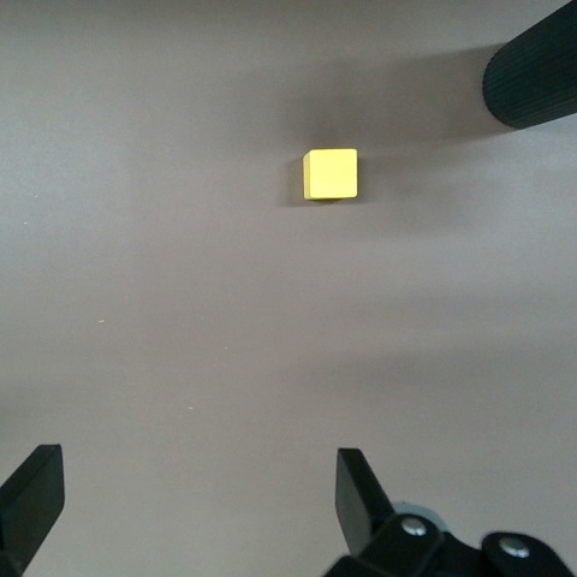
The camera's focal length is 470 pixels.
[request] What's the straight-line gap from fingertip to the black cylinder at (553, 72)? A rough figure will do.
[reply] Approx. 0.45 meters.
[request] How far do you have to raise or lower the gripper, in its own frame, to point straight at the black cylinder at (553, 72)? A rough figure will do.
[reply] 0.22 meters up.
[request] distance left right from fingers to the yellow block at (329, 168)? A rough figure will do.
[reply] 0.11 meters right.
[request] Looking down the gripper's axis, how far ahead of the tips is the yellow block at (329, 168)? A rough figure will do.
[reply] Approx. 0.34 meters.
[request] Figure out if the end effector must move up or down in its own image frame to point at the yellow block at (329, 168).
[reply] Up.
